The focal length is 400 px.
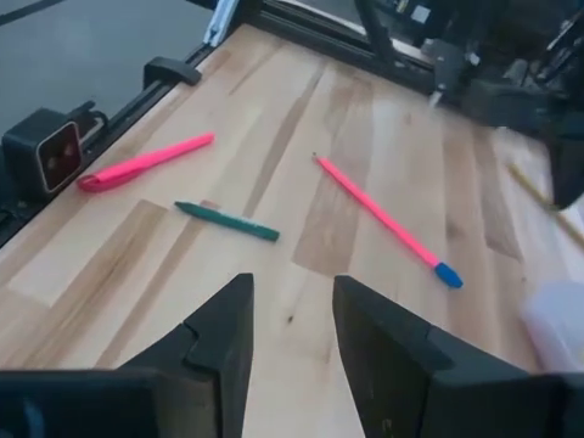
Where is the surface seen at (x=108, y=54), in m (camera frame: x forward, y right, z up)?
(1.999, -0.965, 0.869)

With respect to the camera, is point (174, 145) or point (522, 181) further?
point (522, 181)

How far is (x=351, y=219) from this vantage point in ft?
1.221

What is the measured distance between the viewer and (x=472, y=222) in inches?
16.87

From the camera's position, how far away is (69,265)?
0.254 metres

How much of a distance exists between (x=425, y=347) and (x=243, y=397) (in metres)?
0.041

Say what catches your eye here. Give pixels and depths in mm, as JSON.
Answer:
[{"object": "pink marker", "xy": [146, 163], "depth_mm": 331}, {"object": "green pen", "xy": [230, 222], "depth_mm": 319}, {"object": "pink pencil", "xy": [385, 224], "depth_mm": 381}]

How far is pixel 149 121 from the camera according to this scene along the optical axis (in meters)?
0.380

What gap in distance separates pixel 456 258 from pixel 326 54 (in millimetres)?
380

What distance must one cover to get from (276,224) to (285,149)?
109mm

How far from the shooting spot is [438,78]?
604mm

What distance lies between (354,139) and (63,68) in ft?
6.175

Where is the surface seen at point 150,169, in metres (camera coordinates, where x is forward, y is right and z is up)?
(0.337, -0.124, 0.043)

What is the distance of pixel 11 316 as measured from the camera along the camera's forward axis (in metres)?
0.220

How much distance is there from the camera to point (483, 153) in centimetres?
54.0

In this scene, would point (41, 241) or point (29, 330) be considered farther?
point (41, 241)

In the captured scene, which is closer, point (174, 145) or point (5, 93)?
point (174, 145)

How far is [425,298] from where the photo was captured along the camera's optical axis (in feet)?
1.101
